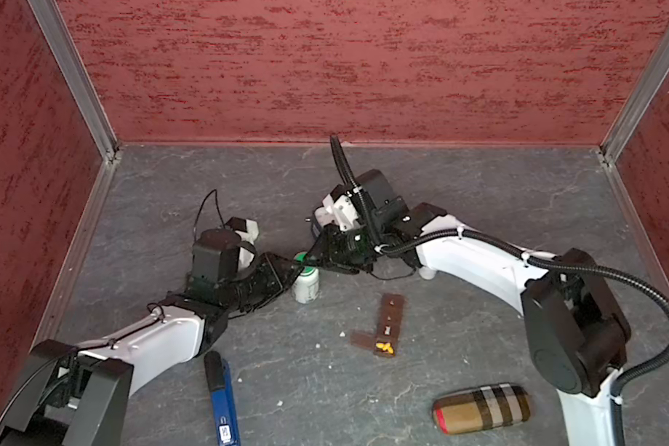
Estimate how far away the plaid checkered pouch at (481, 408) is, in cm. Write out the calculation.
Actual span ≈ 16.3 cm
Edge pixels: (432, 417), (530, 398)
Span in pixels = √((530 - 432)² + (417 - 398)²) = 100 px
Focal length ≈ 530 px
Depth = focal length · actual span / span in pixels = 530 · 16.3 / 100 = 86.4 cm
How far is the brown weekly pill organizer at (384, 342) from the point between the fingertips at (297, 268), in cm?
20.2
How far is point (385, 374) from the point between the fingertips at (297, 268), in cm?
23.6
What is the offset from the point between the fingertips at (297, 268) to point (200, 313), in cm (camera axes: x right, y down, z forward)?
-10.3, 2.2, -24.8
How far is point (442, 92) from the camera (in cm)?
114.0
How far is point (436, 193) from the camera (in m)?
1.156
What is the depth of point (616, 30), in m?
1.032
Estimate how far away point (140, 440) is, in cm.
83.3
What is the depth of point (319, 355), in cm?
92.3
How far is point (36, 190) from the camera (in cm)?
99.4
